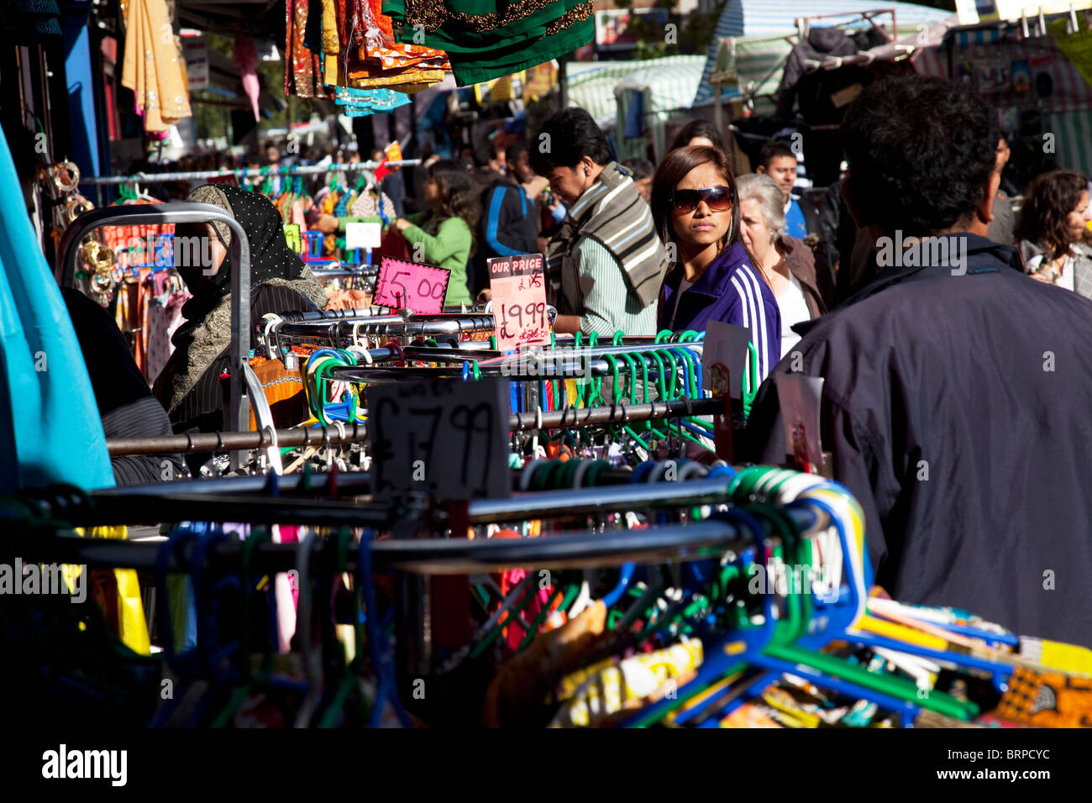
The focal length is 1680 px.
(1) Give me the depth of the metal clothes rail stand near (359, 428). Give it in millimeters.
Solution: Maybe 3016 mm.
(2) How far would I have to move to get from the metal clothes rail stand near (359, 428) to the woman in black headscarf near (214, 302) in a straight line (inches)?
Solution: Somewhere around 63.7 in.
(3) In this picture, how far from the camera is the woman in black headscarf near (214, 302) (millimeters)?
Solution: Around 4502 mm.
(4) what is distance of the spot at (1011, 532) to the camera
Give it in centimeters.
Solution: That's 226.6 cm.
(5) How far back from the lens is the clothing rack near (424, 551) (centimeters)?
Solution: Close to 171.1 cm.
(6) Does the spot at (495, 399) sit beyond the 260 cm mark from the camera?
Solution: No.
